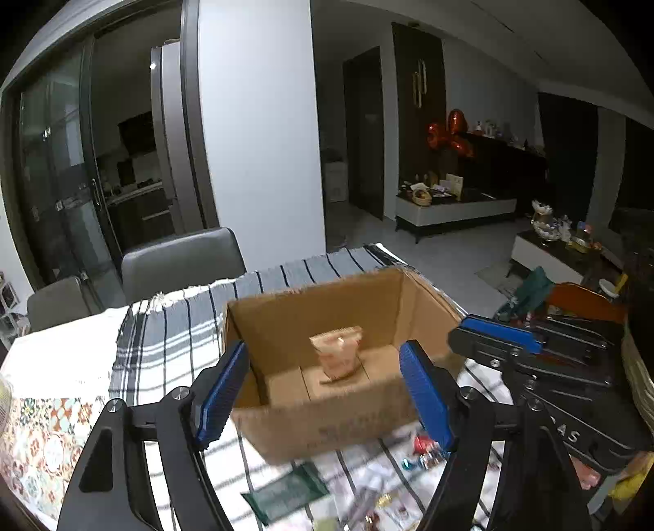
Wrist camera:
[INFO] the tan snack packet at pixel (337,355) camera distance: 0.31 m
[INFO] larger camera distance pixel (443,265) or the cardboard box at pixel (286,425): pixel (443,265)
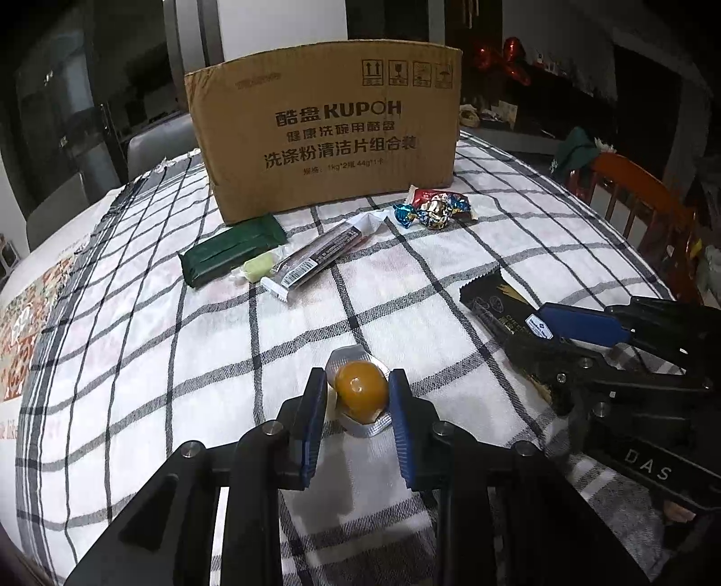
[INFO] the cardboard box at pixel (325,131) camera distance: 0.19 m
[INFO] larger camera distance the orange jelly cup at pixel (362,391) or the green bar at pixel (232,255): the green bar
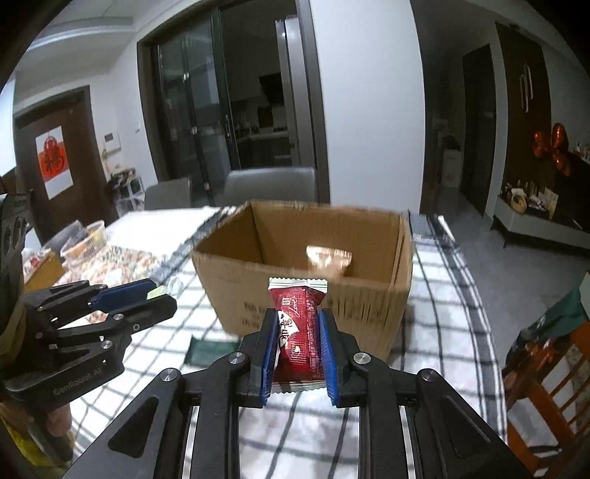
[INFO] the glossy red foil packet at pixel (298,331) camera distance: 0.11 m
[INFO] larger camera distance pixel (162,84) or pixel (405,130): pixel (162,84)
